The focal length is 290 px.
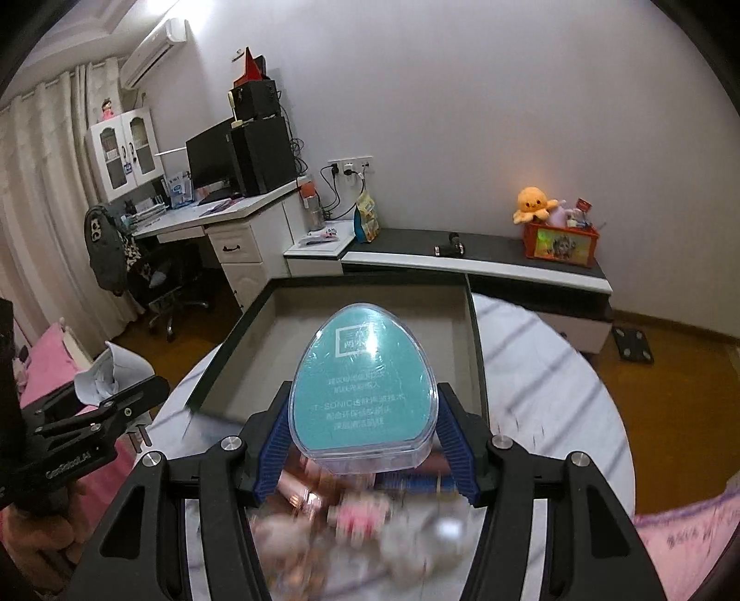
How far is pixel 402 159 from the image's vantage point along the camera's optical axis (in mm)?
1203

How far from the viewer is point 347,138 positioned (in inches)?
48.13

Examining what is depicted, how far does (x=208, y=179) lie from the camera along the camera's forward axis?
1.456 metres

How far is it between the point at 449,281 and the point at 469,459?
31.3cm

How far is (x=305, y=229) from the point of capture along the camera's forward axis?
4.780 ft

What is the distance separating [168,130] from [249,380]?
2385 millimetres

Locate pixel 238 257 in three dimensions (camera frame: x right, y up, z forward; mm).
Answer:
(-586, 278, 1226)

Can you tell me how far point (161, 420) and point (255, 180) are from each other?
1.205m

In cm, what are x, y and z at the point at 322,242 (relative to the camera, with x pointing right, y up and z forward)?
(-20.1, 35.4, 132.1)

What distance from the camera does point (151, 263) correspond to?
1.458 metres

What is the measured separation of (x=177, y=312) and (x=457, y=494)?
2310 millimetres

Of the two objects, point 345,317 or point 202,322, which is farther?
point 202,322

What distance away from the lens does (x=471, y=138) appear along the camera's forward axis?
3.340 feet

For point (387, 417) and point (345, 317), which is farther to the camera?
point (345, 317)

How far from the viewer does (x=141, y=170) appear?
1.569 metres

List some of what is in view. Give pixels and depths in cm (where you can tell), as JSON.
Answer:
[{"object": "shell", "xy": [111, 370]}, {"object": "box", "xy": [259, 356], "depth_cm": 36.1}, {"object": "teal case", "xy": [363, 384], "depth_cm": 9.2}]

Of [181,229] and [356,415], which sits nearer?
[356,415]

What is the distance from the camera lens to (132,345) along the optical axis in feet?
5.538
